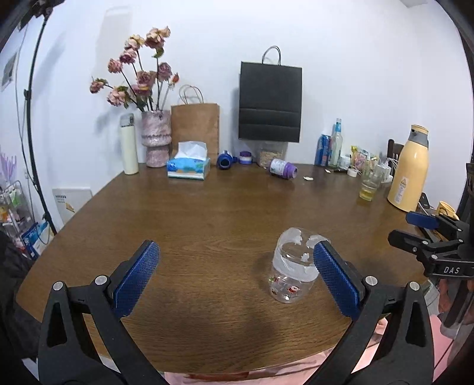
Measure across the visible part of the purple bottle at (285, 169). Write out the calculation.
Real size: about 10.2 cm
Opposite edges: (270, 164), (296, 174)
Size in pixels = sqrt((296 - 270)^2 + (174 - 164)^2) = 28 px
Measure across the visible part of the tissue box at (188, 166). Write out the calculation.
Real size: about 7.0 cm
Opposite edges: (188, 157), (188, 178)
Size in pixels = 178 - 157 = 21 px
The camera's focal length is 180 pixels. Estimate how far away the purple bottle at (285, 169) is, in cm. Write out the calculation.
Distance = focal length * real size / size in pixels = 180 * 10.2 / 28 = 65.6 cm
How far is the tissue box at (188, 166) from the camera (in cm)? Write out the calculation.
Distance = focal length * real size / size in pixels = 180 * 7.0 / 21 = 60.0 cm
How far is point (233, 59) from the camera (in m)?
0.65
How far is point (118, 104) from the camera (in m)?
0.51
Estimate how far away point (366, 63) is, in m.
0.66
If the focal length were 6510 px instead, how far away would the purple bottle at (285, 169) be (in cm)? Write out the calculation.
Distance = focal length * real size / size in pixels = 6510 * 10.2 / 28 = 2371.5 cm
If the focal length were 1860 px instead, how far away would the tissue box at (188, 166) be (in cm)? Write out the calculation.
Distance = focal length * real size / size in pixels = 1860 * 7.0 / 21 = 620.0 cm
